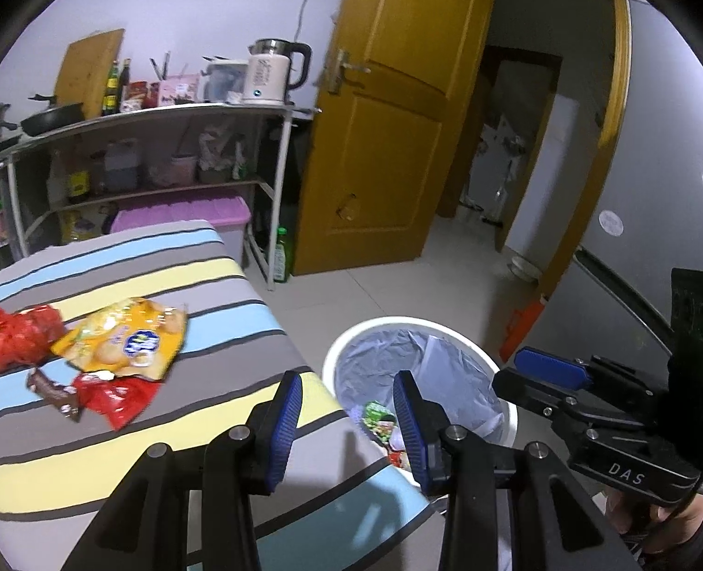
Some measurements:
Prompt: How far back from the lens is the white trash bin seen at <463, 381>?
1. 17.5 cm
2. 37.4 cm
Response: 2

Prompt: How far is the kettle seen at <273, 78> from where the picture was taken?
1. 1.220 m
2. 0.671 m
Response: 2

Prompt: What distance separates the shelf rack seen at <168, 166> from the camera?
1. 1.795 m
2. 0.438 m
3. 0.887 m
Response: 3

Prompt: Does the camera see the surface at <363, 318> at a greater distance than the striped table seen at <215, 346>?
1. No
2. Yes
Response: 2

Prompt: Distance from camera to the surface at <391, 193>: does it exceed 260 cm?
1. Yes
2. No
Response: 2

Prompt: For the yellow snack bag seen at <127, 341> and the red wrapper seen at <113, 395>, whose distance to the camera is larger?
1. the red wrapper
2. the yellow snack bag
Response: 2

